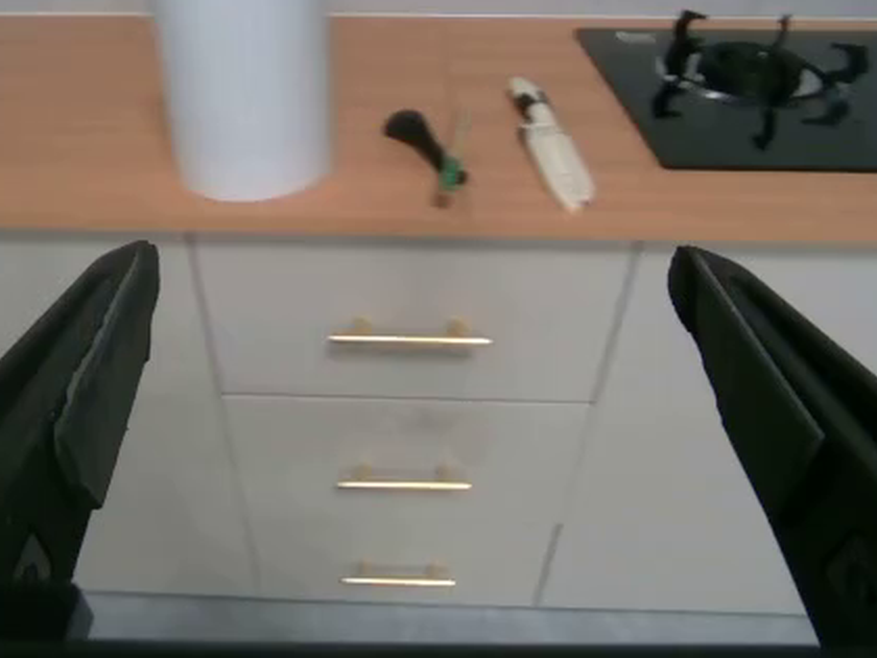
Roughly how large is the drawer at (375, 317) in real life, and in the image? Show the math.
Actual size ≈ 36.1 cm
Edge pixels: (210, 314), (611, 323)
Apparent size = √((611 - 210)² + (323 - 314)²) = 401 px
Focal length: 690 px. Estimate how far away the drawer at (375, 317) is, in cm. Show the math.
Distance from the camera = focal length × actual size / apparent size = 690 × 36.1 / 401 = 62.1 cm
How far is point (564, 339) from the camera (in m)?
0.629
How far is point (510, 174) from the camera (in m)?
0.595
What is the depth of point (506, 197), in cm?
56.6
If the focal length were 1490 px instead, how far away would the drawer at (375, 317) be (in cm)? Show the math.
Distance from the camera = focal length × actual size / apparent size = 1490 × 36.1 / 401 = 134.1 cm
